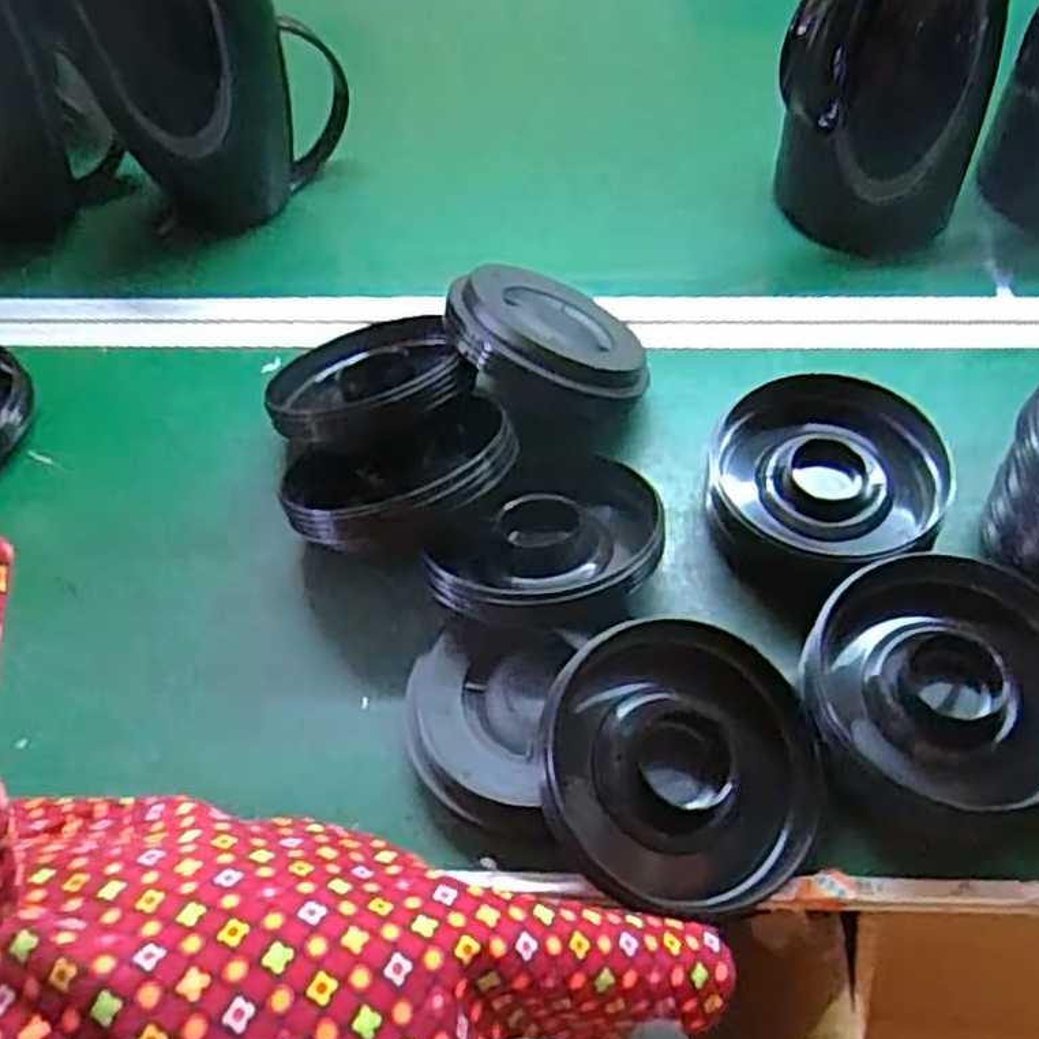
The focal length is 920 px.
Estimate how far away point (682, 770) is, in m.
0.380
